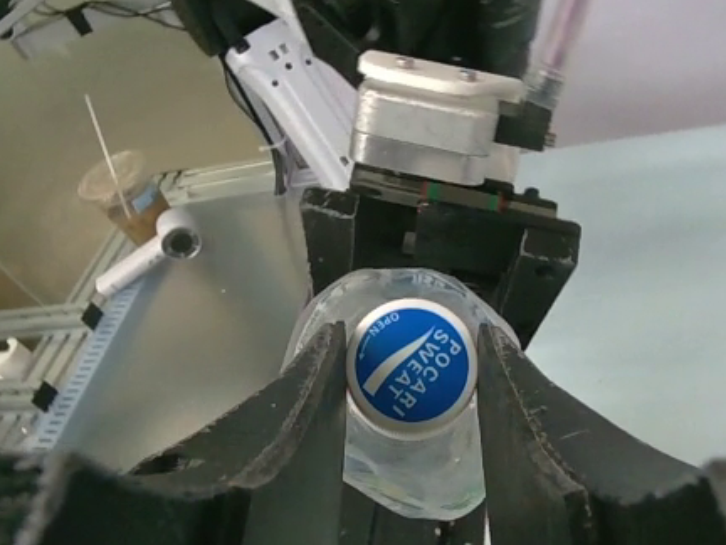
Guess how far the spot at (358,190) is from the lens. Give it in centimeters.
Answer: 25.9 centimeters
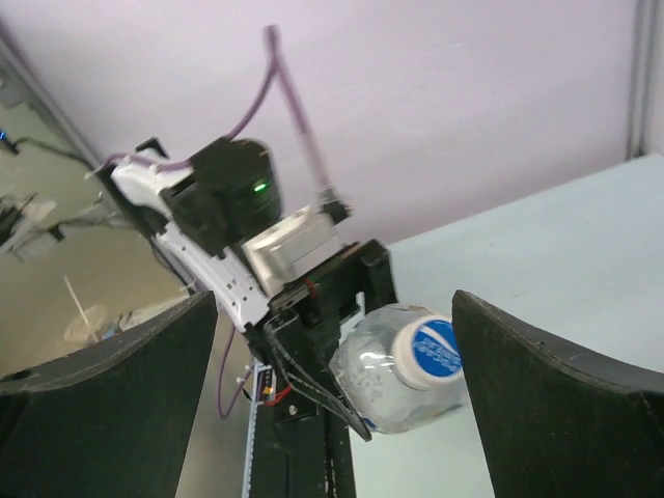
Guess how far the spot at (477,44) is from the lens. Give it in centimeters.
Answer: 71.7 centimeters
